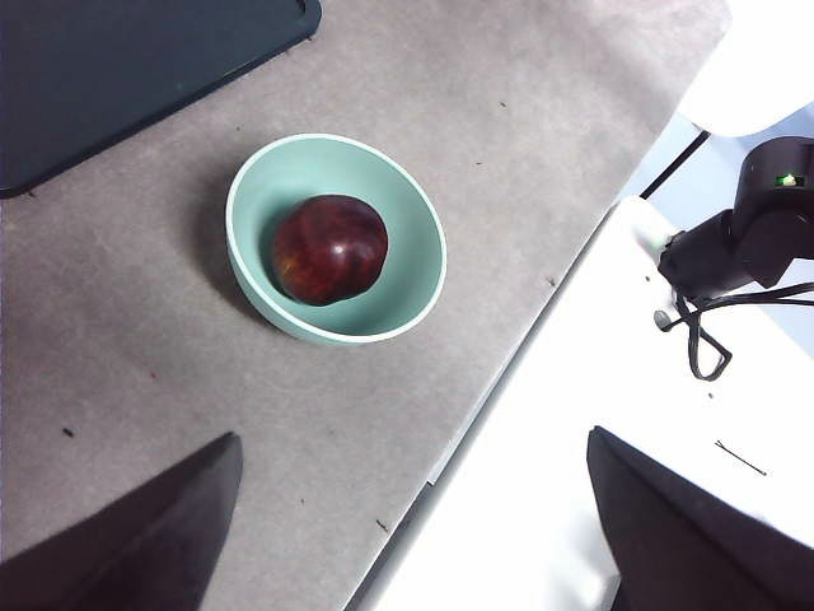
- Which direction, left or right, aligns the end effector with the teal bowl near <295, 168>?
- Left.
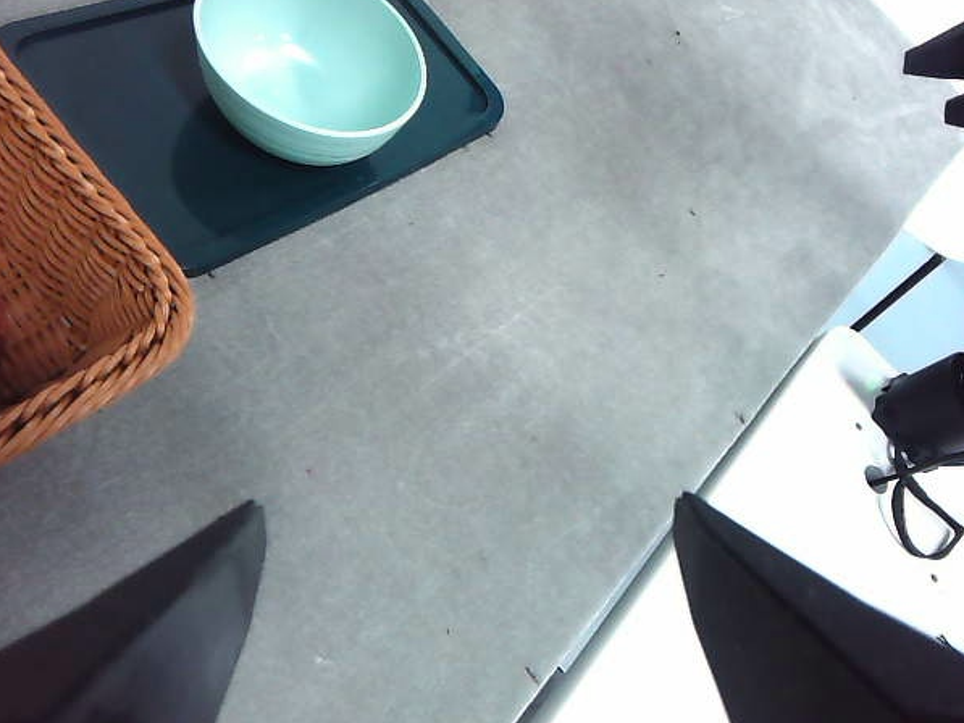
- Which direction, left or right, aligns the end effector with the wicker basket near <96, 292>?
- Left.
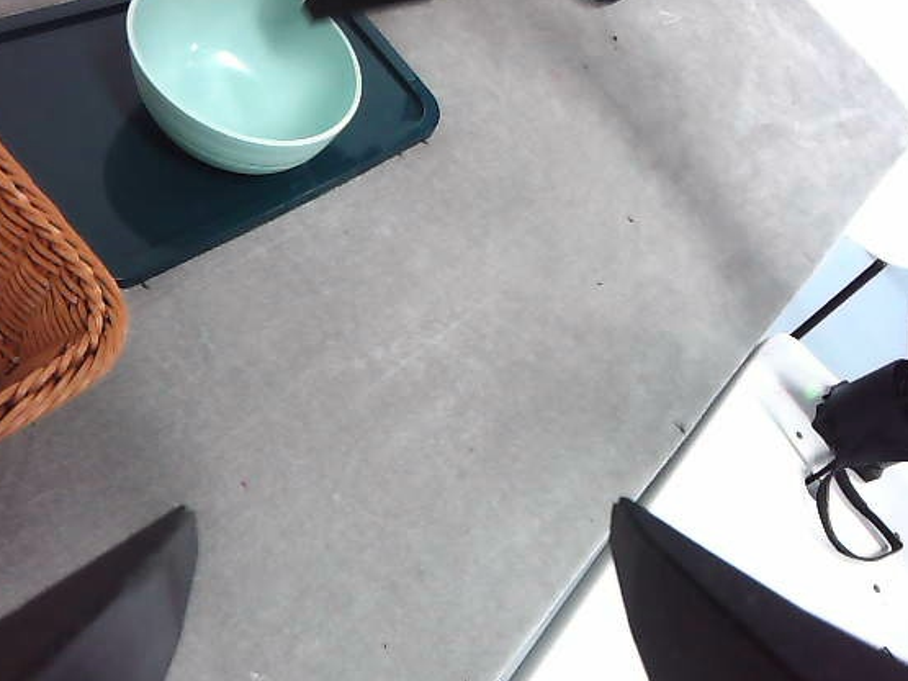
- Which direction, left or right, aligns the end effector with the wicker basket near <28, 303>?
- Left.
